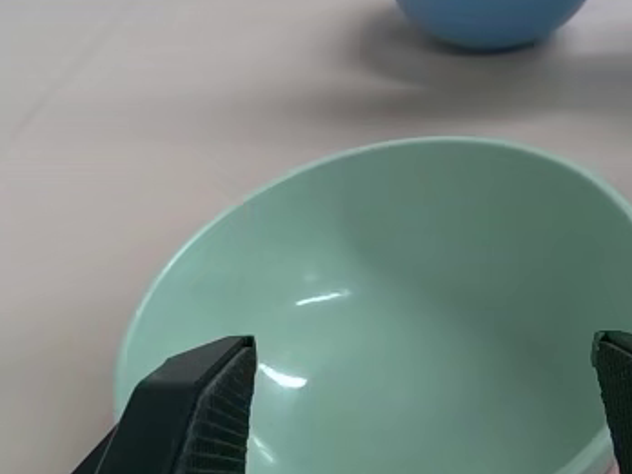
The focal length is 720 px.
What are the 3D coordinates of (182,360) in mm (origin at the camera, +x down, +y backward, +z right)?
(15, -87, -16)

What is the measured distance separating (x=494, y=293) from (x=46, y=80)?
36.4 cm

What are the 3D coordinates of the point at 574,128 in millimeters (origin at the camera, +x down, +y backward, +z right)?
(-54, -352, 128)

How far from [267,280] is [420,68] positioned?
8.76 inches

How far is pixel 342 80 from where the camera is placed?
1.375 feet

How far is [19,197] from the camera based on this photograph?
37.2 centimetres

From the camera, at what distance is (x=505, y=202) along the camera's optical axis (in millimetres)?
229

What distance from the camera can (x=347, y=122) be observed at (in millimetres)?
380

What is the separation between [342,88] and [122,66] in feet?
0.525

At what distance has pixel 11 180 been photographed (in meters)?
0.387

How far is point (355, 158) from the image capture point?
9.70 inches

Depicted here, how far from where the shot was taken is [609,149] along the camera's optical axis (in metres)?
0.333

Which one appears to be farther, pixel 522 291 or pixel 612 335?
pixel 522 291

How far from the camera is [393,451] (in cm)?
20.2

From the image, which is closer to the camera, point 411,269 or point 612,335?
point 612,335

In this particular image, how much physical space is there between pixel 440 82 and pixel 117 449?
1.188 feet

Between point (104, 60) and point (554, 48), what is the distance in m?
0.290

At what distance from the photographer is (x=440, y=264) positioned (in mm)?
246

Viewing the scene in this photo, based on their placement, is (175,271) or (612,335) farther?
(175,271)

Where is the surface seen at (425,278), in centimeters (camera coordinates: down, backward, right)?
(1.5, -24.7, 3.8)

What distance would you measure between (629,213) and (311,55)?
0.973 ft
